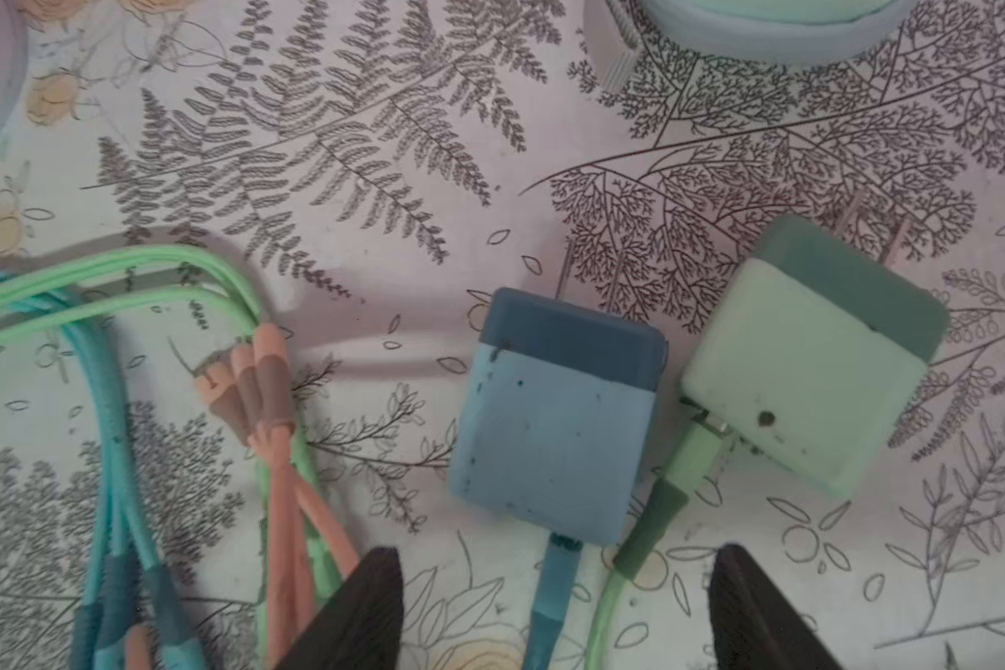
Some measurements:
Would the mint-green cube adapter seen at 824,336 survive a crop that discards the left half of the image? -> yes
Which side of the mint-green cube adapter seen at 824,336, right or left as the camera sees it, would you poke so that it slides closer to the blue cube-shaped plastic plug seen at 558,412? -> right
